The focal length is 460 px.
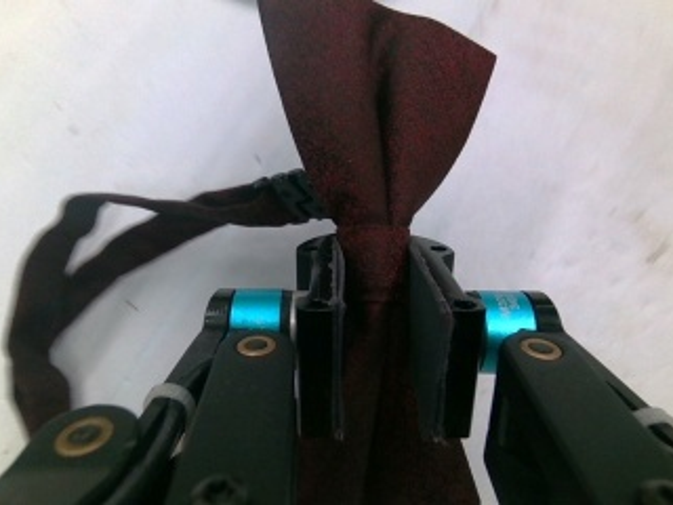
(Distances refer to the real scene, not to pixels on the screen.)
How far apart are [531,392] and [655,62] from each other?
15.6 cm

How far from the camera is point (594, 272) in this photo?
14.4 cm

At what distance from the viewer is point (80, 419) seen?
0.055 metres

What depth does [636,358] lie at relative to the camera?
13.8 cm

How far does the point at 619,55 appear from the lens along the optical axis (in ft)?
0.523

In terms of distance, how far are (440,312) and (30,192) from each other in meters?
0.151

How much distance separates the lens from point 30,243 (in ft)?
0.493

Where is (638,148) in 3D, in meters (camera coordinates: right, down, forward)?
(0.100, -0.034, 0.152)

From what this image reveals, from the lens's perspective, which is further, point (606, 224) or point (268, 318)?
point (606, 224)

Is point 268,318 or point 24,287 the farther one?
point 24,287

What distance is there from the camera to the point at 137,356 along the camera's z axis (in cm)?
14.1

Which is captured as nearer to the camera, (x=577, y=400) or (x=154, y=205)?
(x=577, y=400)

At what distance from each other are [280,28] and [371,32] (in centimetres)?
1.7

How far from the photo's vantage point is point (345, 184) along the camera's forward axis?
0.272 ft

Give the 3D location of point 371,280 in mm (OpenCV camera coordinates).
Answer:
(6, 5, 85)

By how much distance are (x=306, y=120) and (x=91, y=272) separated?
0.340 ft

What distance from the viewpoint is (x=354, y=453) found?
79 millimetres

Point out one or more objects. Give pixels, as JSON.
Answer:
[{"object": "dark red bow tie", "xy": [379, 127]}]
